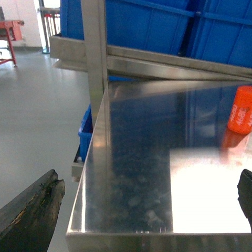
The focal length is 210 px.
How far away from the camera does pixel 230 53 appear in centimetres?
75.3

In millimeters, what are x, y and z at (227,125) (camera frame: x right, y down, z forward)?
(210, -1, 433)

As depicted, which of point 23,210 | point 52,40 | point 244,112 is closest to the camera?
point 23,210

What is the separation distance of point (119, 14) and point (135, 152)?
0.586 metres

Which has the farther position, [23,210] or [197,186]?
[197,186]

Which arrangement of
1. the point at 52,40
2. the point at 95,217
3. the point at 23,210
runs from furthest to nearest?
the point at 52,40 → the point at 95,217 → the point at 23,210

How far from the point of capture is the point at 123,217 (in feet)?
0.803

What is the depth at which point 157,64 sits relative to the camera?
0.710 m

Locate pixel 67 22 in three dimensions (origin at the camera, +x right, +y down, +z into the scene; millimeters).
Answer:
(-202, -360, 747)

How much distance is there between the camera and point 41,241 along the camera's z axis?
0.083m

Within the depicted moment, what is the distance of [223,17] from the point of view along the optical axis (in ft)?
2.246

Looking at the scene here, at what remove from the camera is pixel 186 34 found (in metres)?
0.837

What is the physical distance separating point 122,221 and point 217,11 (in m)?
0.727

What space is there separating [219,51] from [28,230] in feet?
2.713

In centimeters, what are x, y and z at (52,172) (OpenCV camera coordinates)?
(-3.4, 2.1, 9.7)

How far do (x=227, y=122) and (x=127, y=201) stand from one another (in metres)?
0.305

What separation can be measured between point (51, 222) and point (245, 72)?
0.833 m

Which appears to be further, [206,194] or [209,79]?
[209,79]

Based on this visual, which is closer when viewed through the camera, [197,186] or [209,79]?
[197,186]

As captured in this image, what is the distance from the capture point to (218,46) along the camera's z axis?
74.1 centimetres

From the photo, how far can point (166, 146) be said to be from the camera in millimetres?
375

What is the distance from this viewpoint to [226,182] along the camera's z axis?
294mm

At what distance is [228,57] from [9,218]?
2.789 ft
